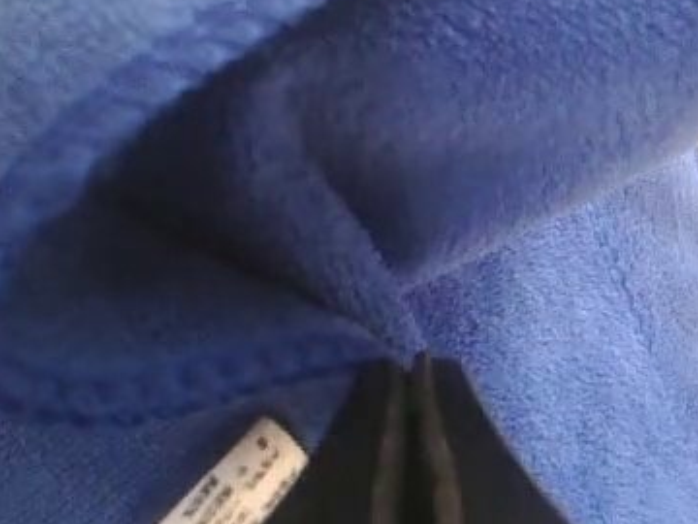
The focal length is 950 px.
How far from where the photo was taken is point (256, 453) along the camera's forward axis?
0.452 feet

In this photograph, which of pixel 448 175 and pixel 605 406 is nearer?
pixel 448 175

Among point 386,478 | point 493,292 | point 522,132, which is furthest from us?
point 493,292

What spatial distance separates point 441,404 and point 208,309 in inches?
1.29

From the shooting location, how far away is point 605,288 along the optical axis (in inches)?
6.85

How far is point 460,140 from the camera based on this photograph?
0.117 meters

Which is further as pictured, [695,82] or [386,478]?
[695,82]

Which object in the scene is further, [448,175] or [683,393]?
[683,393]

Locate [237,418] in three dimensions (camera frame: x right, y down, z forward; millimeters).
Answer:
(-16, 22, 140)

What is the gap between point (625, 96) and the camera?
0.118 meters

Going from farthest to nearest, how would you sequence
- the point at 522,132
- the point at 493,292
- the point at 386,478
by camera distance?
the point at 493,292 → the point at 522,132 → the point at 386,478

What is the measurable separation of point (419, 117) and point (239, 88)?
0.072 ft

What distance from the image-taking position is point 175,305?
0.388 ft

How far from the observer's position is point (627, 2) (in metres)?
0.116

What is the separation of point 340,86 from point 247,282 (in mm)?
27

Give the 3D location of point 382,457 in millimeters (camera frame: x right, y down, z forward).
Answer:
(3, 18, 92)

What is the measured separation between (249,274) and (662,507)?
9.5 cm

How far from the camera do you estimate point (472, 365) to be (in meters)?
0.154

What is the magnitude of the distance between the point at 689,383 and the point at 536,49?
9.5 cm

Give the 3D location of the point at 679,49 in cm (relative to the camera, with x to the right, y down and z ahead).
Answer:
(4.2, -2.7, 11.7)

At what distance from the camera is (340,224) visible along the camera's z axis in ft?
0.385

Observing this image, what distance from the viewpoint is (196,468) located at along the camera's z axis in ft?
0.447

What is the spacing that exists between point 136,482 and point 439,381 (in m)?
0.048
